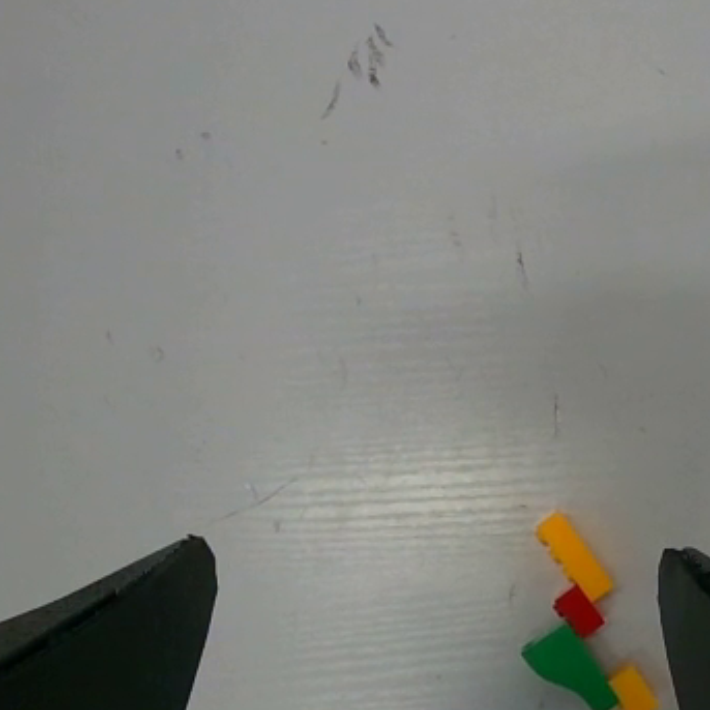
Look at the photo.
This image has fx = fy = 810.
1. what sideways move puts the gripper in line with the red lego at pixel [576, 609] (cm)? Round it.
Roughly 4 cm right for the red lego at pixel [576, 609].
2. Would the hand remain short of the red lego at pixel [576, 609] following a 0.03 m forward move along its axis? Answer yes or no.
Yes.
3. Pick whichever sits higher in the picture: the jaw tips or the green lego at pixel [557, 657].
The jaw tips are higher in the picture.
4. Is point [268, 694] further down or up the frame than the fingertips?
In the frame, point [268, 694] appears further down.
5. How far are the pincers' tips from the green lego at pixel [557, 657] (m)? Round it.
That's about 0.14 m.
